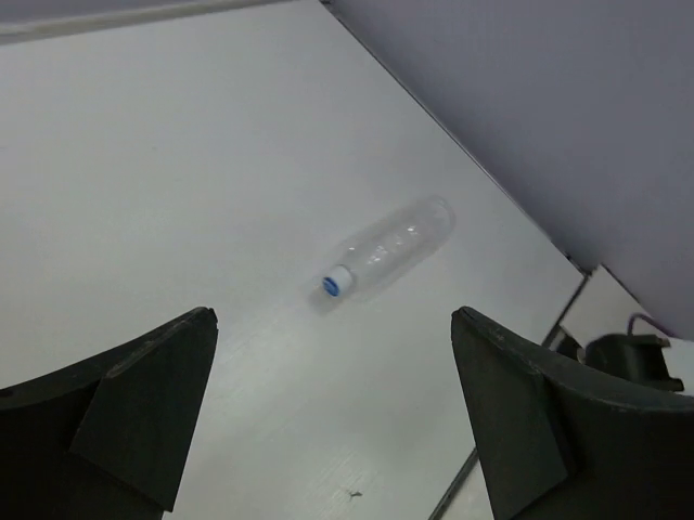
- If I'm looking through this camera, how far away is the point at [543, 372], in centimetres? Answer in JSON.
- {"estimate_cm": 8.5}
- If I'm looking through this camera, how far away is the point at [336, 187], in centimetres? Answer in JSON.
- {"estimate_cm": 58.1}
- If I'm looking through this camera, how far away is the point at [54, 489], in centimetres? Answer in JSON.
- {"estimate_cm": 7.0}
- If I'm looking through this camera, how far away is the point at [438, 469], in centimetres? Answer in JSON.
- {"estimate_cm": 45.2}
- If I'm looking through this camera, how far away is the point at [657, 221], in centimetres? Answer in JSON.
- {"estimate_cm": 64.8}
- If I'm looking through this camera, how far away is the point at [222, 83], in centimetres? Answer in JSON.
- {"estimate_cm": 58.9}
